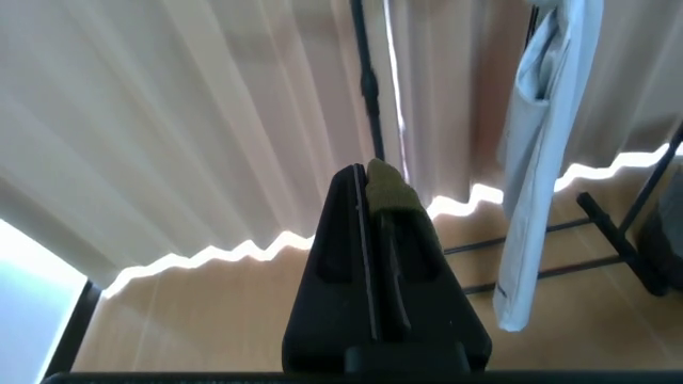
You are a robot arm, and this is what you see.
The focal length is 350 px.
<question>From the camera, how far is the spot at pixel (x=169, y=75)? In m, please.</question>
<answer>0.863 m.</answer>
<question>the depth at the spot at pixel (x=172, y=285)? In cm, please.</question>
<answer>147.1 cm.</answer>
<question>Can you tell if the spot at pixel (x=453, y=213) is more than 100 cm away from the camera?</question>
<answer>Yes.</answer>
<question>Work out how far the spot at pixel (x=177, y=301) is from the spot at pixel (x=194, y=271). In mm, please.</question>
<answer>135 mm.</answer>
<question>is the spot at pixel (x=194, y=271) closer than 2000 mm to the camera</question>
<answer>Yes.</answer>
